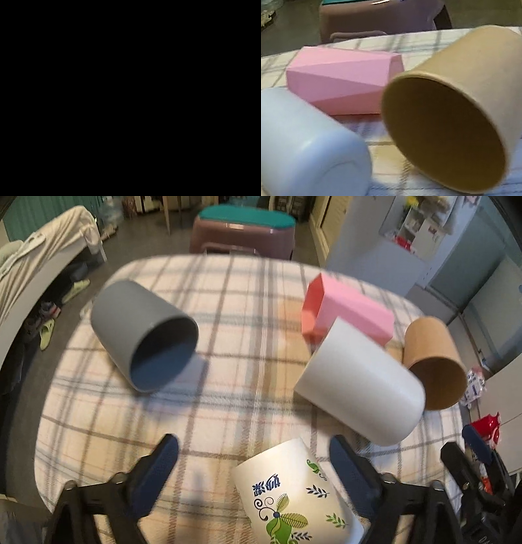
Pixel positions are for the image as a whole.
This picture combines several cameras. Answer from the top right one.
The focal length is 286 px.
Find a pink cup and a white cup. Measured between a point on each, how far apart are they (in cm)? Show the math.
Pink cup: pixel (342, 82), depth ≈ 22.6 cm
White cup: pixel (305, 151), depth ≈ 14.8 cm
Offset across the image ≈ 4.9 cm
Depth offset = 22.6 - 14.8 = 7.8 cm
Distance = sqrt(offset across the image^2 + depth offset^2) = sqrt(4.9^2 + 7.8^2) = 9.2 cm
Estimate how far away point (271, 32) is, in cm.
206.6
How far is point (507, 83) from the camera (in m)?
0.15
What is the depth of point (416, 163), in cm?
19.8
